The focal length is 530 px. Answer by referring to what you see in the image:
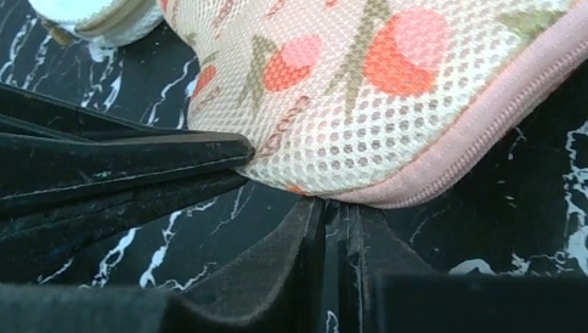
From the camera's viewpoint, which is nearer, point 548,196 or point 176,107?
point 548,196

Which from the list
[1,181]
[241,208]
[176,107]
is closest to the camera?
[1,181]

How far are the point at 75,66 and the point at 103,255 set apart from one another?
16.9 cm

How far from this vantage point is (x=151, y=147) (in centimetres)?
12.5

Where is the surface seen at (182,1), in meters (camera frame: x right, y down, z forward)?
(-0.047, -0.070, 0.228)

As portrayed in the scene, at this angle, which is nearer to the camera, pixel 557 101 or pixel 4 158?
pixel 4 158

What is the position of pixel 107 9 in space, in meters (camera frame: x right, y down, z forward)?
(-0.127, -0.109, 0.376)

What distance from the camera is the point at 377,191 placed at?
5.24 inches

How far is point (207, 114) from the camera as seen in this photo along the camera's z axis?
17.8cm

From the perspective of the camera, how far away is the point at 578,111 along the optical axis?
20.1 cm

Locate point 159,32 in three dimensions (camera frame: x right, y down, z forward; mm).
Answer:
(-95, -97, 389)

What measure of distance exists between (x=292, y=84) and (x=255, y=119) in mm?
15

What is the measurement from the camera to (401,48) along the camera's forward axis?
5.57 inches

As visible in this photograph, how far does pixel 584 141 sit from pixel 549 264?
51 mm

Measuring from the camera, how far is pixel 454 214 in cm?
22.5

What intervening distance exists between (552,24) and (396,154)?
0.161ft

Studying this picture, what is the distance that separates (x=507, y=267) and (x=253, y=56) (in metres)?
0.13

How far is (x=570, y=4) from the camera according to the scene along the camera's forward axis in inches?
4.60

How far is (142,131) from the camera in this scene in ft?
0.46

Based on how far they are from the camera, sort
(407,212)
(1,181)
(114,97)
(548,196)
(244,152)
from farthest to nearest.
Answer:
1. (114,97)
2. (407,212)
3. (548,196)
4. (244,152)
5. (1,181)

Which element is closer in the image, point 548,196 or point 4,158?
point 4,158

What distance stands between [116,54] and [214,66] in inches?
9.78

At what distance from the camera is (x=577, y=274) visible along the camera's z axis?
0.19m
